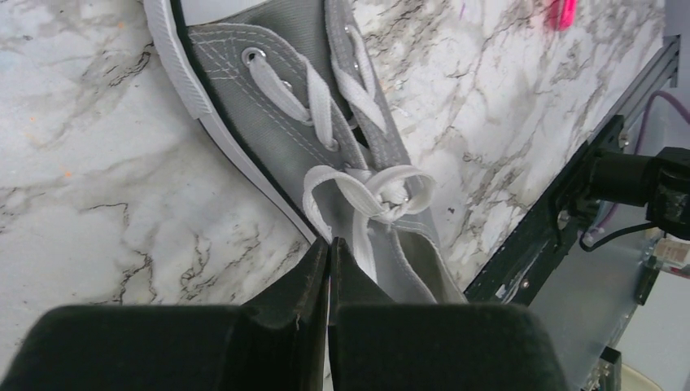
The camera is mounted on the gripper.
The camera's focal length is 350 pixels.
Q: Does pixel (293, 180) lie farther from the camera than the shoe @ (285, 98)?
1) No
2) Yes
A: 2) Yes
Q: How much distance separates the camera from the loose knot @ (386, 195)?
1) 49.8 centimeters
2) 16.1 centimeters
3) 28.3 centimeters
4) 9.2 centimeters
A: 2) 16.1 centimeters
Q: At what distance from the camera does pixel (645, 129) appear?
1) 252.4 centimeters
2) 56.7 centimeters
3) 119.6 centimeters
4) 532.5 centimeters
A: 2) 56.7 centimeters
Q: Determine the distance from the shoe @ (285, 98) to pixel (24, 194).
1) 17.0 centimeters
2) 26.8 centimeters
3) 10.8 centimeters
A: 3) 10.8 centimeters
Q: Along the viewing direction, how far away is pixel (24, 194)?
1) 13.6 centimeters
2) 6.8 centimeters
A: 1) 13.6 centimeters
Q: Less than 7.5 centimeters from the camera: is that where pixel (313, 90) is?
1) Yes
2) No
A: 2) No
